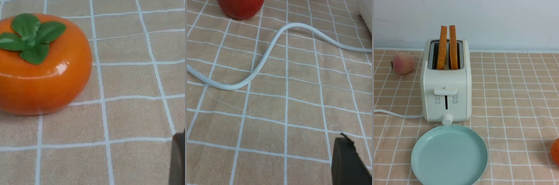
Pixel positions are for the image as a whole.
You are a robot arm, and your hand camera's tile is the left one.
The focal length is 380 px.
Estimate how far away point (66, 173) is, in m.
0.25
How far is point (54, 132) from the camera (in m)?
0.28
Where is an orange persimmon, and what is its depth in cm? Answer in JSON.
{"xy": [31, 74], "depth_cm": 25.3}
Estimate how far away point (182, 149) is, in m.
0.10
